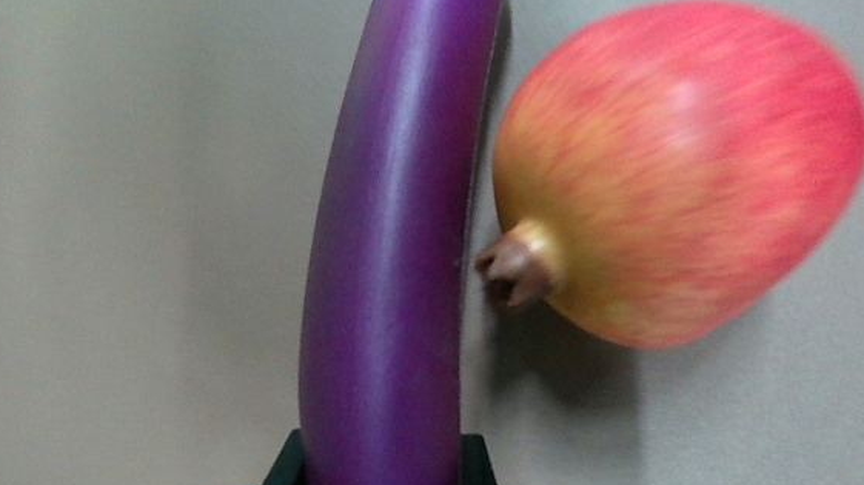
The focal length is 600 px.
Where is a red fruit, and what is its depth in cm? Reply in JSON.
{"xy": [684, 173], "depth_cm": 10.4}
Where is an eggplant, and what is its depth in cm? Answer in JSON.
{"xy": [390, 273], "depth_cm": 11.6}
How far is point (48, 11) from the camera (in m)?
0.239
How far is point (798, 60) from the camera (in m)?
0.109
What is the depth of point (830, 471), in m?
0.155
